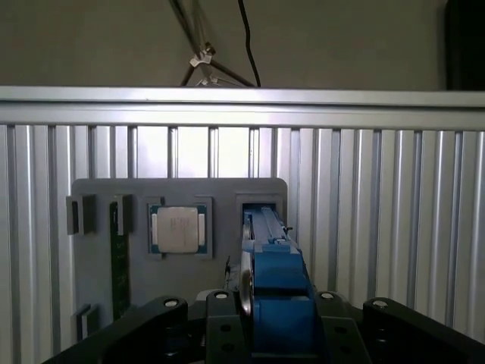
lens-to-blue bracket @ <276, 277> distance: 11.7 cm
distance from the blue bracket @ <276, 277> to the processor chip @ <181, 229>: 17.0 cm
depth at the processor chip @ <181, 229>: 27.2 cm
measured depth of the point at <174, 222>: 27.2 cm
distance camera to the point at <324, 154>: 29.1 cm
farther from lens, the point at <43, 104> or the point at <467, 348>: the point at <43, 104>
camera-to-point at <236, 43> distance: 107.3 cm
the point at <310, 331> depth from viewpoint: 10.6 cm
